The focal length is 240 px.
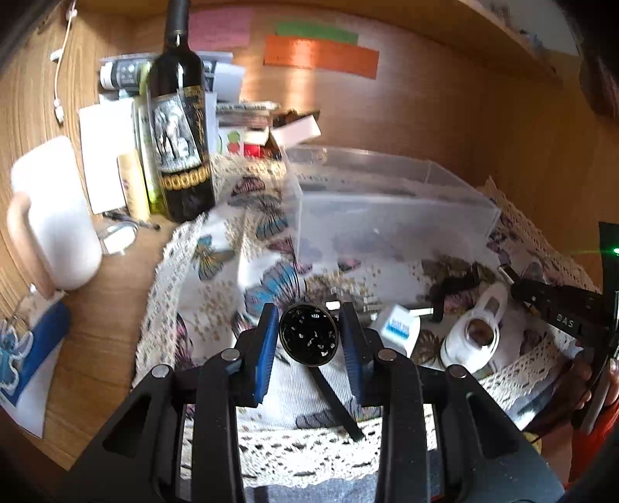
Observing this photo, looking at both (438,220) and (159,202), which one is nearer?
(438,220)

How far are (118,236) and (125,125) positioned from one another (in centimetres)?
15.0

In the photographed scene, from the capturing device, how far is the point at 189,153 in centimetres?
22.3

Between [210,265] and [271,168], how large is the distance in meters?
0.184

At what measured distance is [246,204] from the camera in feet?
0.931

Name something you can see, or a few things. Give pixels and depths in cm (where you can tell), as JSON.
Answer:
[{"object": "bottle", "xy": [180, 128], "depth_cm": 20.0}, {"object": "round black watch", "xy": [308, 335], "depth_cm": 11.1}, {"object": "butterfly cloth", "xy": [217, 279], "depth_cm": 19.3}, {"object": "counter", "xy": [105, 294]}, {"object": "clear box", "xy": [387, 209]}]

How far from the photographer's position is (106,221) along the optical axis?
0.832 feet

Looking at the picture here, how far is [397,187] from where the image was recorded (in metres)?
0.395

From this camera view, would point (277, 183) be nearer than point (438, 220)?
No

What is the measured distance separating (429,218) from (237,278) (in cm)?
18.8

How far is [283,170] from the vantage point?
1.091 feet

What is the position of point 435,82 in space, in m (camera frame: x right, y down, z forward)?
(0.263, -0.351, 0.355)

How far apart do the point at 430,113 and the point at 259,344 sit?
53.5 cm

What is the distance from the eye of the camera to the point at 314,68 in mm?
331

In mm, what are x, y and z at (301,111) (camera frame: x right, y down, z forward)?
(-16, -252, 380)

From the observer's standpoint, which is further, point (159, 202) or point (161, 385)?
point (159, 202)

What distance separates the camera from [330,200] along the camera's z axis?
17.7 cm

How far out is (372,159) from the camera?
32.7 centimetres
